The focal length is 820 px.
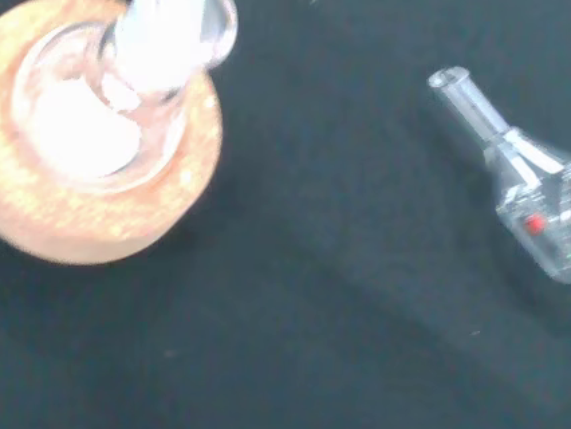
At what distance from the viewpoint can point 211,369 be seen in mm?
273

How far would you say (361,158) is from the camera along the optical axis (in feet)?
1.055

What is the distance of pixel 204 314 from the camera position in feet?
0.911

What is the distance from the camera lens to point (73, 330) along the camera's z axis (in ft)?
0.848

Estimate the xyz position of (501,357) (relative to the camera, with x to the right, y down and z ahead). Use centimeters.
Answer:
(8.5, 5.7, 32.2)

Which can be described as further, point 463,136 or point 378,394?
point 463,136

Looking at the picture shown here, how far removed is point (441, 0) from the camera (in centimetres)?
36.2

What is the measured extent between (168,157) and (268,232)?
57 mm

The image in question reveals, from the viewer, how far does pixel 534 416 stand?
321 mm

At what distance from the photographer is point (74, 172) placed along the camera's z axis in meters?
0.242

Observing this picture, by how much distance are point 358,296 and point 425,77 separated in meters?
0.102

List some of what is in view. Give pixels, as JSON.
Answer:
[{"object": "cork ring", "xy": [20, 219]}]

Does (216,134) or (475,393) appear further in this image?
(475,393)

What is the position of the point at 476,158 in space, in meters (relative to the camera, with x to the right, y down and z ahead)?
(0.080, -0.023, 0.345)

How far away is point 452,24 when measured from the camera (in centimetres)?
36.0

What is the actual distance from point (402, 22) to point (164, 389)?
18.4cm

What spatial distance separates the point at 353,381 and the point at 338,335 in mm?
17

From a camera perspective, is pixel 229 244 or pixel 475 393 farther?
pixel 475 393
